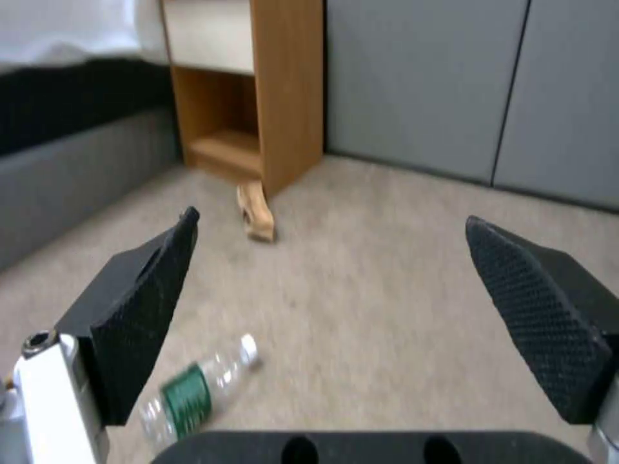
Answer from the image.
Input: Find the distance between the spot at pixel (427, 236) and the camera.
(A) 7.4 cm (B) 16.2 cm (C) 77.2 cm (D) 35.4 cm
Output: (C)
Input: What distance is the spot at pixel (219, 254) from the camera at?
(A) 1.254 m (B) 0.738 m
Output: (B)
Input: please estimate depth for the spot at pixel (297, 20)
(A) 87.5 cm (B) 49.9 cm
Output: (A)
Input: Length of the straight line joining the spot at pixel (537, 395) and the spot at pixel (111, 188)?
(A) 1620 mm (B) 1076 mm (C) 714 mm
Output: (B)
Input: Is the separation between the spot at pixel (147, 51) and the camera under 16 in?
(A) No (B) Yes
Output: (A)
